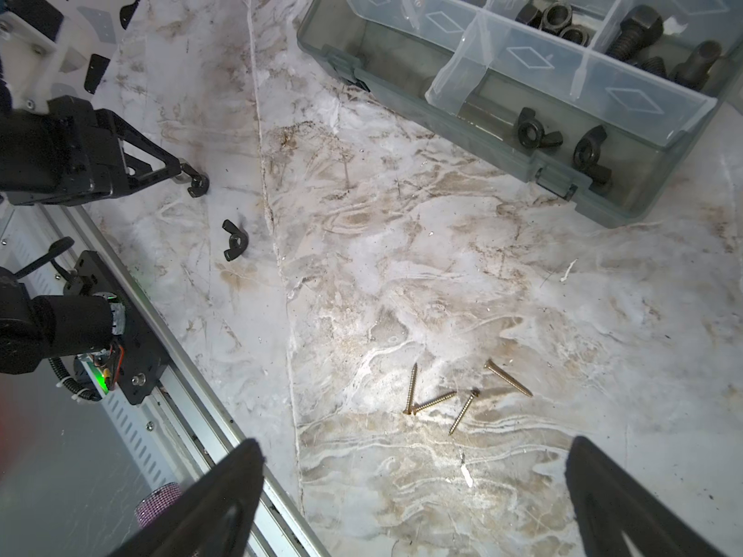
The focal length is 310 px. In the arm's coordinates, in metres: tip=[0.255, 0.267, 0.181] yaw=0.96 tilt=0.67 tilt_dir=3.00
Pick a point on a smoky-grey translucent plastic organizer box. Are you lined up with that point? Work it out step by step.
Smoky-grey translucent plastic organizer box: pixel (458, 139)
Going straight down, the gripper lands at: (481, 368)
Error right in the picture ≈ -0.009 m
Error up in the picture ≈ 0.165 m
Picture right, in the arm's axes = (cos(yaw), sin(yaw)) = (cos(0.96), sin(0.96)) = (0.574, 0.819)
Picture up, in the arm's axes = (-sin(yaw), cos(yaw)) = (-0.819, 0.574)
Move = error right × picture right + error up × picture up = -0.009 × (0.574, 0.819) + 0.165 × (-0.819, 0.574) = (-0.140, 0.087) m
Target = tip + move = (0.255, 0.267) + (-0.140, 0.087) = (0.115, 0.354) m
Distance to move = √((-0.140)² + 0.087²) = 0.165 m
Lined up (within 0.02 m)? 0.165 ≥ 0.02, so no
